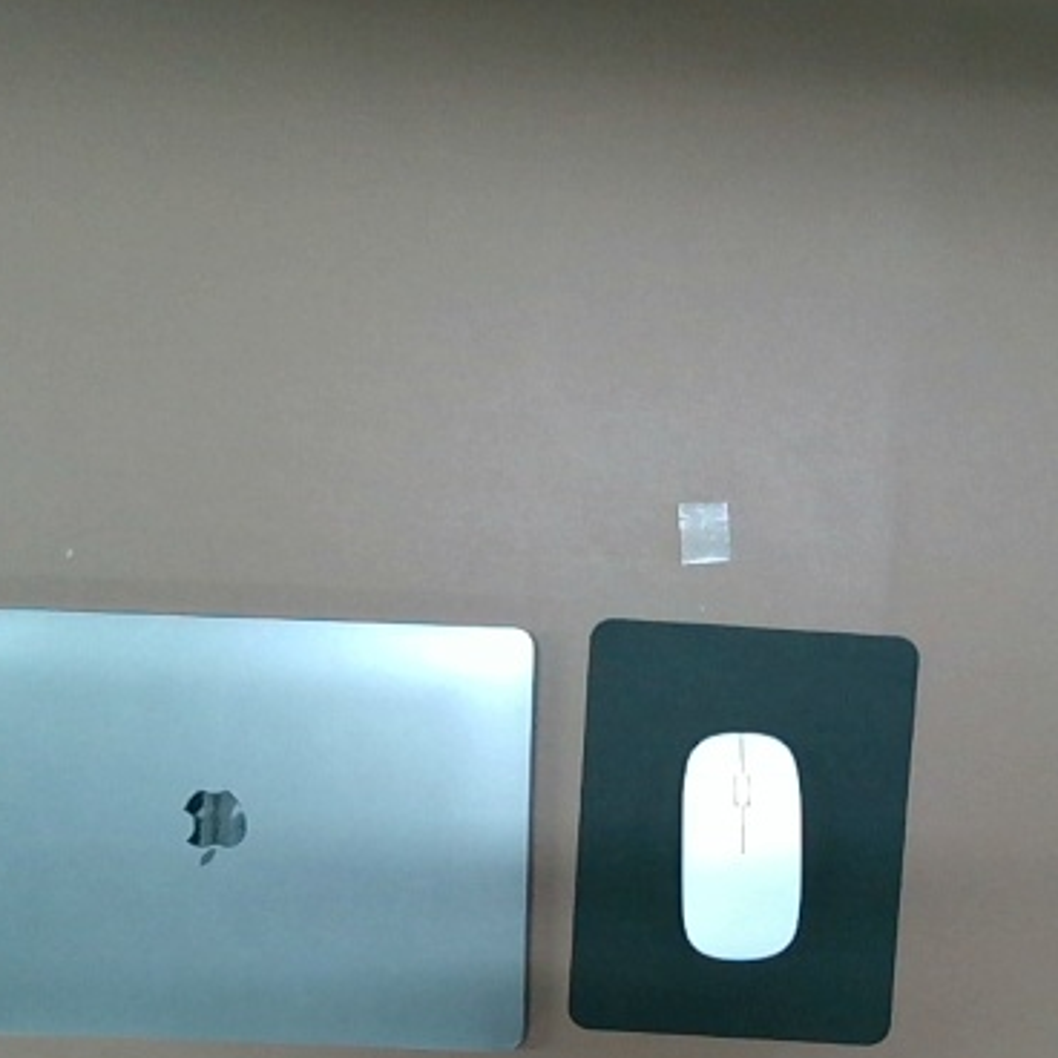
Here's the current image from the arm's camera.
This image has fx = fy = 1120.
Operator: How big is the white mouse located at [740, 866] along its longest side? Measure in centimetres. Answer in JSON.
Robot: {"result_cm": 11.1}
Operator: Please check if the white mouse located at [740, 866]'s width goes beyond 10 cm. Answer in JSON.
Robot: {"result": false}
Operator: camera to the small tape square located at [700, 521] distance pls
Measure in centimetres. Answer in JSON.
Robot: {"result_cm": 54.5}
Operator: What distance separates the silver laptop located at [202, 829] from the camera? Measure in centimetres. Answer in JSON.
Robot: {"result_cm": 53.8}
